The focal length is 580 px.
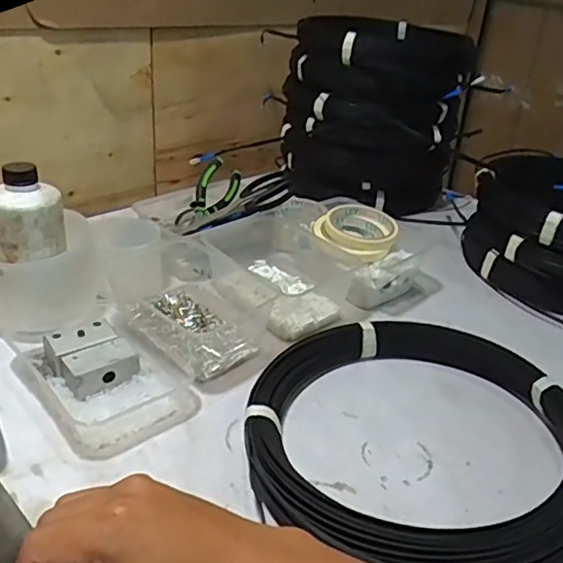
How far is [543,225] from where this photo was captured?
0.673 metres

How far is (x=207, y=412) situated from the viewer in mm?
536

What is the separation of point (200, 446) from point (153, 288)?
239 millimetres

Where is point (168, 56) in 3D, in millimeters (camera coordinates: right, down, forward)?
(-191, -382, 990)

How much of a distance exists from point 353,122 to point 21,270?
49.1 centimetres

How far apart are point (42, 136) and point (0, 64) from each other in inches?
4.65

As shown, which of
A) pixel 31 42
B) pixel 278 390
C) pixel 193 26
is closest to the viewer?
pixel 278 390

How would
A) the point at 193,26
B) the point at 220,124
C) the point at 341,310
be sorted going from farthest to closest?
1. the point at 220,124
2. the point at 193,26
3. the point at 341,310

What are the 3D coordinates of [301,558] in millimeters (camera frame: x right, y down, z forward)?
(10, 144, 305)

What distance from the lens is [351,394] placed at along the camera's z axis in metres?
0.566

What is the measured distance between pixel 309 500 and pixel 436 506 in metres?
0.109

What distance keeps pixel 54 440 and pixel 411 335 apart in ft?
1.186

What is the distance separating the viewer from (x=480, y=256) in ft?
2.540

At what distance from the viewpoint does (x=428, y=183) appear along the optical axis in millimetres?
959

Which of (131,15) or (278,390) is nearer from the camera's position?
(278,390)

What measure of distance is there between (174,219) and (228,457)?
0.396 m

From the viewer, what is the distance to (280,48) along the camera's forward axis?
1145 millimetres

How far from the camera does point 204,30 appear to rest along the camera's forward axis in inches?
39.88

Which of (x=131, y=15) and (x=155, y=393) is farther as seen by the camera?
(x=131, y=15)

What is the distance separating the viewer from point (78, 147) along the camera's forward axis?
3.073 ft

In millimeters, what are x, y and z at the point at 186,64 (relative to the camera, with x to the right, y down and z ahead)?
(-166, -379, 1021)

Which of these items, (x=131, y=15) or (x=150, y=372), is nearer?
(x=150, y=372)

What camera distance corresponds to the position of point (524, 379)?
1.843 feet
